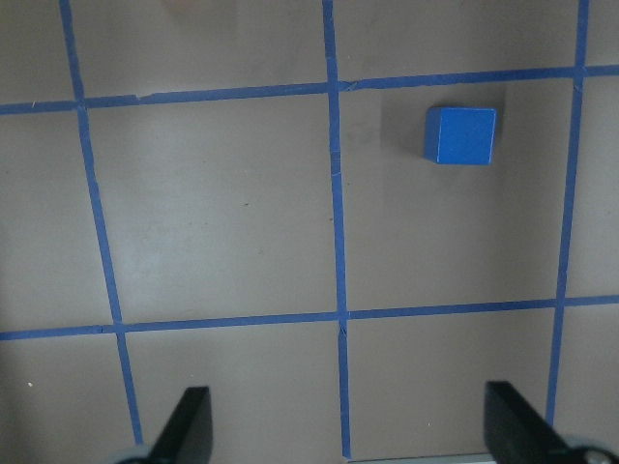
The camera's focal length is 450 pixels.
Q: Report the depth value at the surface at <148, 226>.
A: Roughly 46.6 centimetres.
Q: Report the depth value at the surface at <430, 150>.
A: Roughly 42.3 centimetres.
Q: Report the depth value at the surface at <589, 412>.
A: Roughly 52.6 centimetres.
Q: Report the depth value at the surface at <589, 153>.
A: Roughly 45.0 centimetres.
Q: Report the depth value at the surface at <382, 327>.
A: Roughly 49.7 centimetres.
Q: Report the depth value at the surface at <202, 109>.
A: Roughly 43.7 centimetres.
